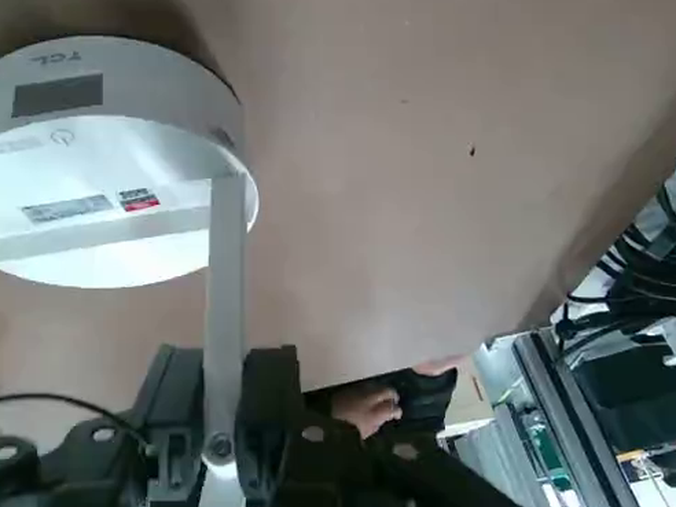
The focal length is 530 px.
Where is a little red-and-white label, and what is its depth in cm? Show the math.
Position in the image: (140, 199)
Edge pixels: (120, 202), (155, 197)
Apparent size = sqrt((155 - 120)^2 + (202 - 197)^2) = 35 px
Physical size: about 1.4 cm
Distance from the camera = focal length * physical size / apparent size = 530 * 1.4 / 35 = 21.2 cm
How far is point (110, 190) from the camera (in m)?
0.190
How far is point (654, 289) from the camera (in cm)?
45.2
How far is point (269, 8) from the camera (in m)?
0.182
